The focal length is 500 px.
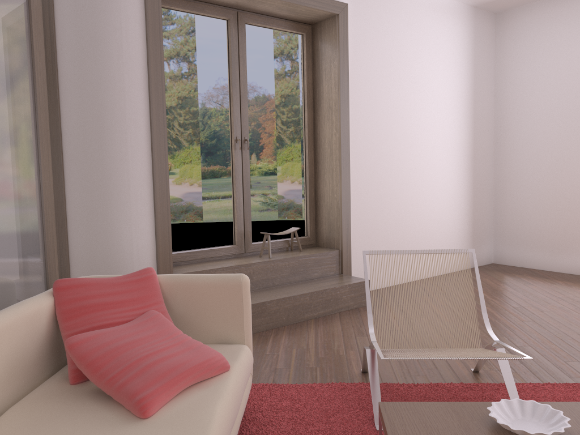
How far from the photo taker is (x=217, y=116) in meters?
4.52

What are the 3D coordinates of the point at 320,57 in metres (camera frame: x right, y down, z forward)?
(0.31, -1.61, 5.05)

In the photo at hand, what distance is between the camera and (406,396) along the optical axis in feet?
9.03

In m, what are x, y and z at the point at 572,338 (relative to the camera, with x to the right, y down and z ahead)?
(2.06, 0.88, 3.66)

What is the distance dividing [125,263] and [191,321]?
149 cm

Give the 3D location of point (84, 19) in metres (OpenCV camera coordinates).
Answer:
(-1.48, -1.42, 3.61)

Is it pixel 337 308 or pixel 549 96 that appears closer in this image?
pixel 337 308

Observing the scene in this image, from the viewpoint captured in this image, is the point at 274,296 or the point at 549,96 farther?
the point at 549,96

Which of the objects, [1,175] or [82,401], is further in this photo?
[1,175]

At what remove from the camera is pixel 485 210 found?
6.55 m

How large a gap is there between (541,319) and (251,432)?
2.85 meters

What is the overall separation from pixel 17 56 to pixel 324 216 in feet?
10.9

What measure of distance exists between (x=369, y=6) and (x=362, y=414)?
406cm

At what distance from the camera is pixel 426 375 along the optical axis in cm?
306

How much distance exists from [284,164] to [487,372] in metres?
2.74

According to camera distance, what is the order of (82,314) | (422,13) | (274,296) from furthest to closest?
(422,13) → (274,296) → (82,314)

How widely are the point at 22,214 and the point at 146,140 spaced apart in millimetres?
1505

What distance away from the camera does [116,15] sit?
3599 mm

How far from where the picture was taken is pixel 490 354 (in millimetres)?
2439

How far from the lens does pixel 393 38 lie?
5.32 meters

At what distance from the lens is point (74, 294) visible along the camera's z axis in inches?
85.9

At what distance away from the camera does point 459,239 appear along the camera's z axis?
20.4 ft

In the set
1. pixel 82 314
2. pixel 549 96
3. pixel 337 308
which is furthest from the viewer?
pixel 549 96
